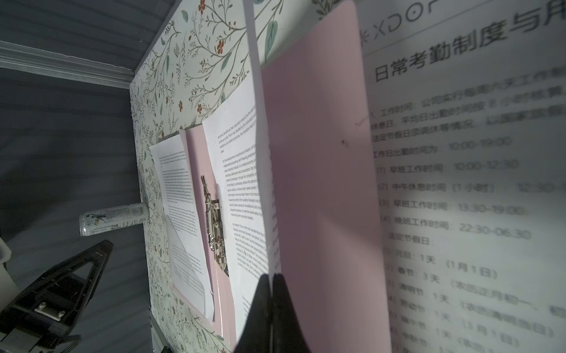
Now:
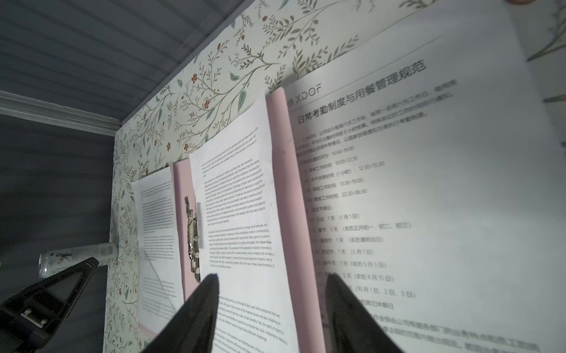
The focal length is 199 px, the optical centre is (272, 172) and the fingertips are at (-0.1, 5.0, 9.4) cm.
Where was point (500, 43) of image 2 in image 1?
out of view
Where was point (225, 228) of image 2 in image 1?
[250, 226]
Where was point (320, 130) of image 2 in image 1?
[426, 96]
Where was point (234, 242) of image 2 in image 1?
[260, 250]
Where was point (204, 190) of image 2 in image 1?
[223, 170]
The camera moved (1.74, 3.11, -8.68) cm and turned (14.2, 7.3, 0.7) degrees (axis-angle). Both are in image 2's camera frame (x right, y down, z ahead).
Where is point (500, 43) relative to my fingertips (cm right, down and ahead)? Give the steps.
Same point in image 1: out of view, so can't triangulate
Depth by eye ≈ 13.4 cm
Right of the camera ≈ 15.4 cm
Down from the camera ≈ -8.1 cm
Offset = (right, down, depth) - fingertips = (15.4, -8.1, 13.4) - (-0.1, 5.0, 9.4) = (15.5, -13.1, 4.0) cm
If I closed now, would that point be between the fingertips? no
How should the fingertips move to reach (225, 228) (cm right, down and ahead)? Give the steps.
Same point in image 1: (250, 226)
Lens distortion: small
Without the rotation = (250, 226) rotated by (-14.2, -7.3, -0.7) degrees = (221, 287)
Shift in y = 287 - 228 = 59 px
Pixels from centre = 287 - 172 = 115 px
Depth = (focal length × move down - pixels from centre × move ahead) / shift = (199 × 3.11 - 115 × (-8.68)) / 59 = (618.89 - (-998.2)) / 59 = 1617.09 / 59 = 27.4 cm
Right of the camera ≈ -6.6 cm
Down from the camera ≈ 7.3 cm
Offset = (right, down, depth) - fingertips = (-6.6, 7.3, 27.4) - (-0.1, 5.0, 9.4) = (-6.5, 2.3, 18.0) cm
If I closed now, would that point be between the fingertips? no
